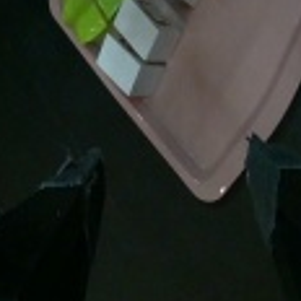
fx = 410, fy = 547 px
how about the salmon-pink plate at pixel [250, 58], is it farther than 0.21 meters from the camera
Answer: yes
